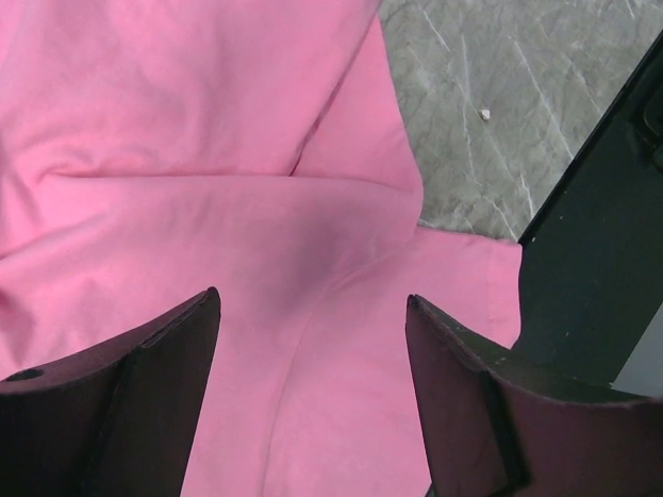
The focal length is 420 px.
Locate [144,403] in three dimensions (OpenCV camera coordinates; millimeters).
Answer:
(-41, 34, 90)

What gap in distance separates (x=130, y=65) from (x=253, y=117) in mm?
76

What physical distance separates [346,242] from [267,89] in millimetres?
106

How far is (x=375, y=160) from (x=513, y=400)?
0.727ft

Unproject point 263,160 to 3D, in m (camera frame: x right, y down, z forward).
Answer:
(-0.042, -0.054, 0.256)

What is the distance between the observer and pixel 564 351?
11.60 inches

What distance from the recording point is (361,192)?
267 millimetres

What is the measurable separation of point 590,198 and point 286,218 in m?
0.22

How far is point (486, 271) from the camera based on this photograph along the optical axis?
282 millimetres

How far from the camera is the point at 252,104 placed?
0.834ft

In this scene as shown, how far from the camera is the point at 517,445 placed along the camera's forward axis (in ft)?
0.20

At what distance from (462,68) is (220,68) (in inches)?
6.27

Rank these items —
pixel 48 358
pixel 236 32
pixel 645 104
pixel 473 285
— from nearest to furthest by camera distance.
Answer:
pixel 48 358 → pixel 236 32 → pixel 473 285 → pixel 645 104

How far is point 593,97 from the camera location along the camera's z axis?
30.3cm

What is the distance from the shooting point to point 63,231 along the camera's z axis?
9.18 inches

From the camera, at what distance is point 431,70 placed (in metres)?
0.28

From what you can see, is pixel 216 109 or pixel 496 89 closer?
pixel 216 109

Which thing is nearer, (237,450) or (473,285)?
(237,450)

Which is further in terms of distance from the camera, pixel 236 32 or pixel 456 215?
pixel 456 215

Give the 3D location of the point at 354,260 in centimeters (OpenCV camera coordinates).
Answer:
(1.5, 0.7, 26.7)

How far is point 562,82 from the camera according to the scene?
0.30 metres

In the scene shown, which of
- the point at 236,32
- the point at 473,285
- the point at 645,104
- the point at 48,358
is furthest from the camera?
the point at 645,104

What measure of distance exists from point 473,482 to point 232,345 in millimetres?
193
